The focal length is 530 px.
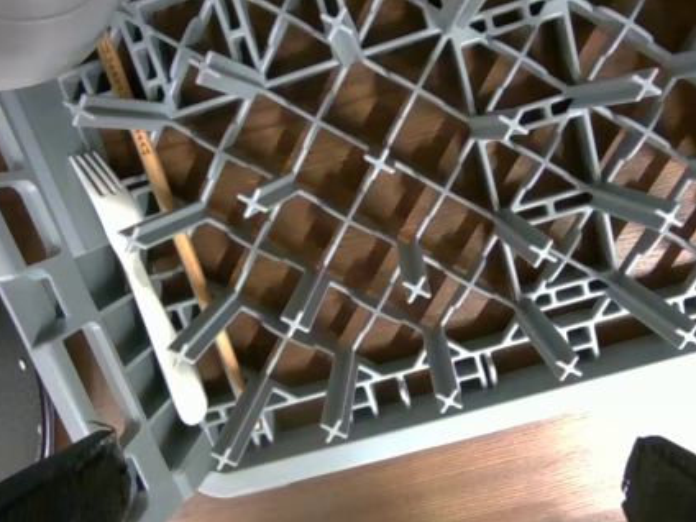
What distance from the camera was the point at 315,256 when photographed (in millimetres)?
315

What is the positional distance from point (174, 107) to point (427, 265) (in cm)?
16.3

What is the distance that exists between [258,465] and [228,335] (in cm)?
7.9

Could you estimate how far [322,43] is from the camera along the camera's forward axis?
0.921 feet

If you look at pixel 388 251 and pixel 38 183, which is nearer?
pixel 38 183

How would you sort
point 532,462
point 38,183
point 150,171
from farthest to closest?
point 532,462
point 150,171
point 38,183

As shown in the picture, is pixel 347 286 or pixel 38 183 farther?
pixel 347 286

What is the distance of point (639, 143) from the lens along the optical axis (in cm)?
26.6

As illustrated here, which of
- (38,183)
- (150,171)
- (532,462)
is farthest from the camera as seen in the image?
(532,462)

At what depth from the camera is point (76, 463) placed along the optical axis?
0.266ft

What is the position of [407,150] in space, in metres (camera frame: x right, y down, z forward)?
(0.034, -0.061, 0.295)

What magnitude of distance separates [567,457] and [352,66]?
274mm

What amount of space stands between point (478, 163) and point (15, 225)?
27.3 centimetres

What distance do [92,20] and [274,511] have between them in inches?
12.10

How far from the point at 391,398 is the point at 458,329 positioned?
2.31 inches

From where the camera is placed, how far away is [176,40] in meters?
0.28

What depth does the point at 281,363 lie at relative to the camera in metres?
0.33

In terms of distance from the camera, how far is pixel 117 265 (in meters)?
0.30

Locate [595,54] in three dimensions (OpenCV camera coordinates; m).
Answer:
(0.129, -0.107, 0.270)

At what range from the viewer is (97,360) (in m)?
0.27

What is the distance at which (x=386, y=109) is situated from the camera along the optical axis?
291 millimetres

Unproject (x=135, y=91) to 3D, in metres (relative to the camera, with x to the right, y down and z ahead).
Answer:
(-0.114, -0.092, 0.295)

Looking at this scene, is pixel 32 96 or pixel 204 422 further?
pixel 204 422
